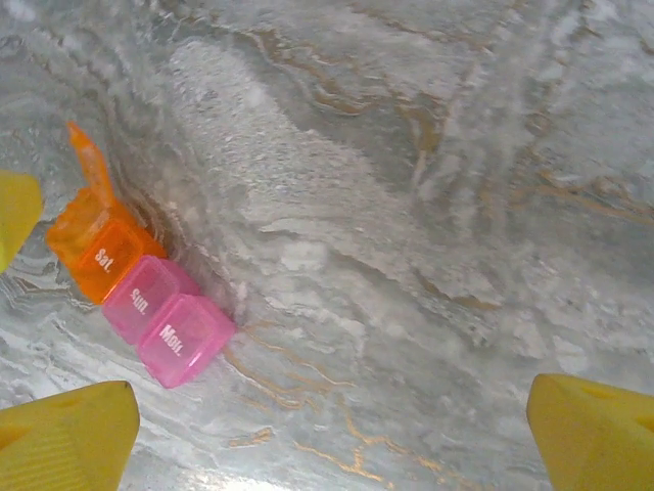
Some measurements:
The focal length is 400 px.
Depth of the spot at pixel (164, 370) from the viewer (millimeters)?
Roughly 185 millimeters from the viewpoint.
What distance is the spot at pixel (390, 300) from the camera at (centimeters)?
Close to 18.6 centimeters.
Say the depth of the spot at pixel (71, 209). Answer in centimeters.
The spot at pixel (71, 209) sits about 21.6 centimeters away.
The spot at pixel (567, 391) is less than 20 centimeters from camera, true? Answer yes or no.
yes
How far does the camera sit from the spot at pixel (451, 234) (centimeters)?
About 18.3 centimeters from the camera.
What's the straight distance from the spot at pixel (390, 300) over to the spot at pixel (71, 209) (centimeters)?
approx 17.8 centimeters
